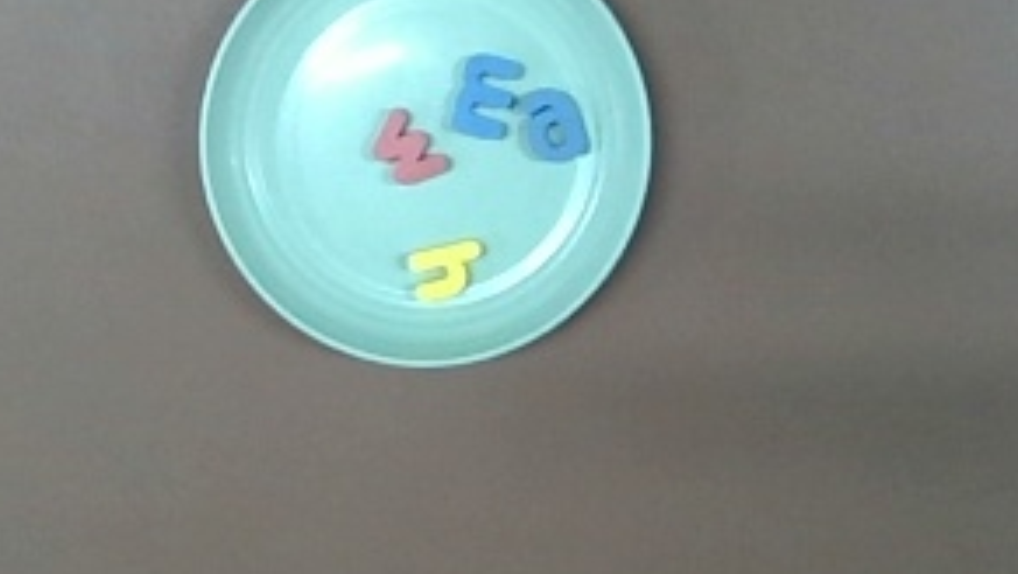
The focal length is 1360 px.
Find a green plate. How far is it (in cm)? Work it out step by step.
Position in the image: (425, 103)
Edge pixels: (201, 141), (648, 141)
Span in the image = 648 - 201 = 447 px
Actual span ≈ 19.9 cm
Distance from the camera = focal length * actual span / span in the image = 1360 * 19.9 / 447 = 60.5 cm
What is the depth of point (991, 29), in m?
0.601
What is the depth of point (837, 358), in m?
0.622
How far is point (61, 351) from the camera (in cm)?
65.0
